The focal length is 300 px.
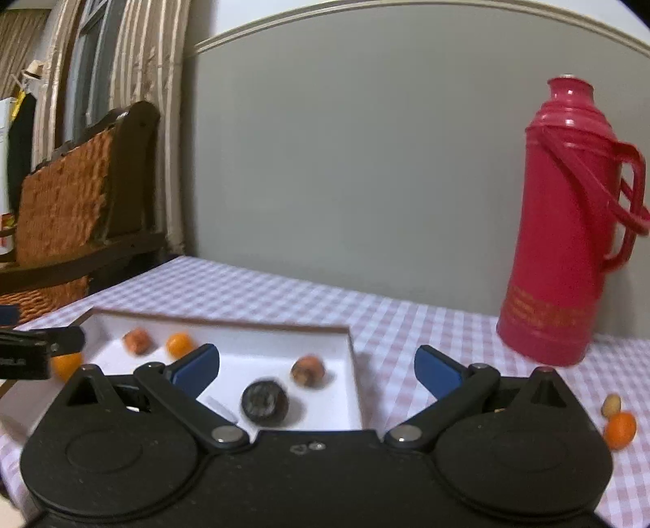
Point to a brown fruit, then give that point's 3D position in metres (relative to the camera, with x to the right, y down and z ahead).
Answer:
(309,371), at (-0.009, 0.089, 0.271)

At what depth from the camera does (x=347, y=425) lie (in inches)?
9.18

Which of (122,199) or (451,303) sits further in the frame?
(122,199)

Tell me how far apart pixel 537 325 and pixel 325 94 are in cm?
49.7

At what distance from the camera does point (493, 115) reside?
0.37 meters

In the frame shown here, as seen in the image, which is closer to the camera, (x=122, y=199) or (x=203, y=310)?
(x=203, y=310)

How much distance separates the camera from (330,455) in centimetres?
5.1

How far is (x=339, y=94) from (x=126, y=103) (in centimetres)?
59.6

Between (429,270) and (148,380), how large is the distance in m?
0.48

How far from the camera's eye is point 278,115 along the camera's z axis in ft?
1.74

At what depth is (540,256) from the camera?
0.29 m

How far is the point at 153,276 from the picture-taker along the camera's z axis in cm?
55.0

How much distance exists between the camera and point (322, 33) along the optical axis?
439 mm

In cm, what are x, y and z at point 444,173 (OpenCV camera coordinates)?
(19.8, -16.1, 43.2)

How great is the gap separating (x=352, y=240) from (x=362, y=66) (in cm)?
31.8

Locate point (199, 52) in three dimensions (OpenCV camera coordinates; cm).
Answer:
(-30.0, -55.6, 56.4)

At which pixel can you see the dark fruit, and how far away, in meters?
(264,400), 0.227 meters

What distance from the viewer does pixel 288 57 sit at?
0.48 metres

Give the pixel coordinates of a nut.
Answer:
[612, 404]

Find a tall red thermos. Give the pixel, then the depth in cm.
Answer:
(565, 228), 25.2 cm

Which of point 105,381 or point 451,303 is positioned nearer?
point 105,381
